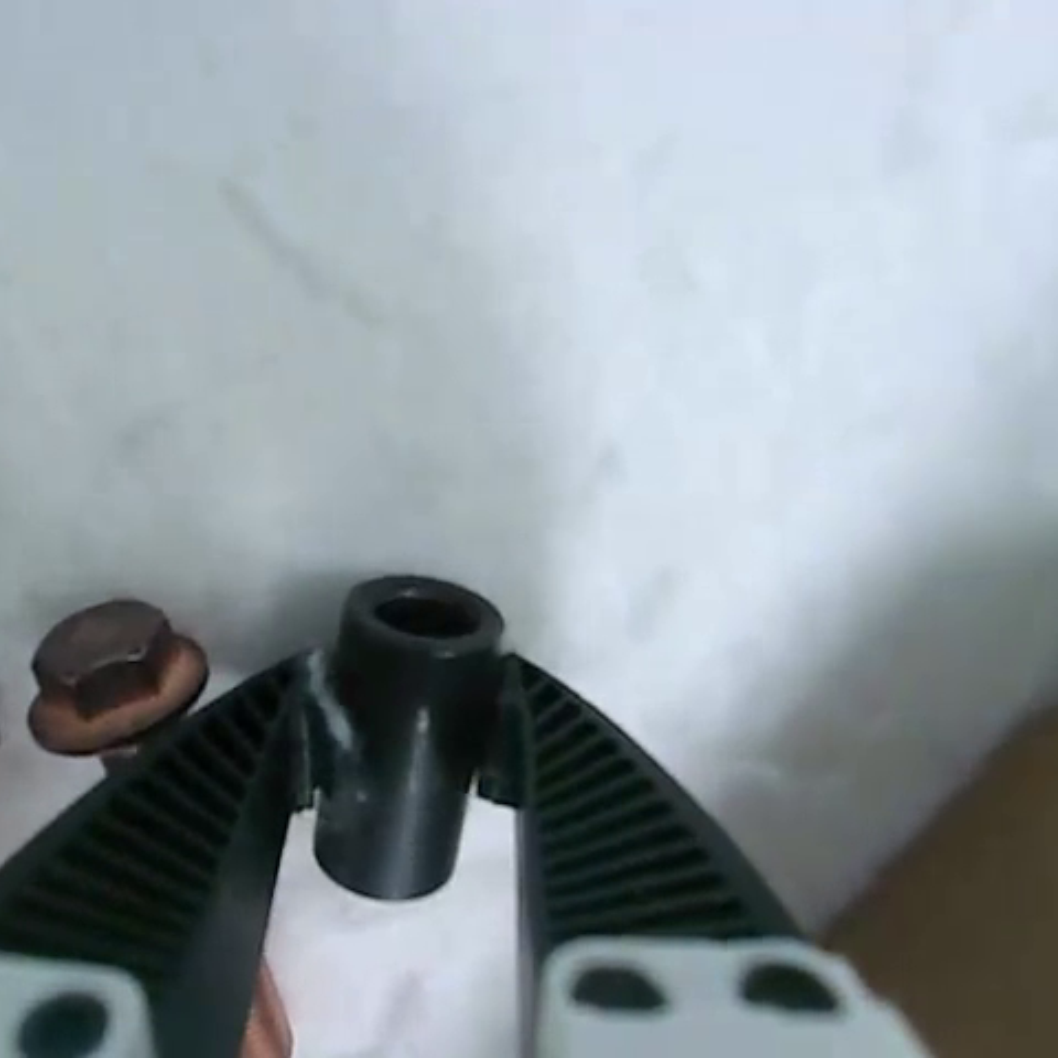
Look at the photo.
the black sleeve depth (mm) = 103
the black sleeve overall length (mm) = 36
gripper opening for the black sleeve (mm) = 19
